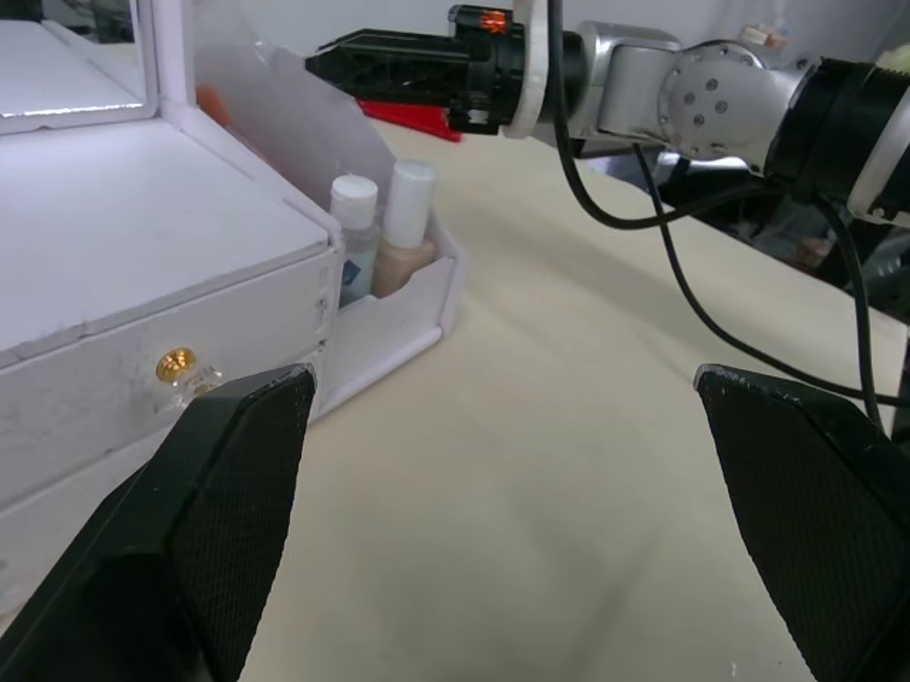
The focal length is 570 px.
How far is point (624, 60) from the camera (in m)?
0.290
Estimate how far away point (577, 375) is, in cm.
38.8
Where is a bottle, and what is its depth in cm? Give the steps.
Location: (405, 252)
Opposite edges: (399, 288), (422, 162)
Size in pixels = √((422 − 399)² + (288 − 162)²) = 128 px
Real size ≈ 7.1 cm
Distance = focal length × real size / size in pixels = 570 × 7.1 / 128 = 31.6 cm
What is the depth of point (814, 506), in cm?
7.0
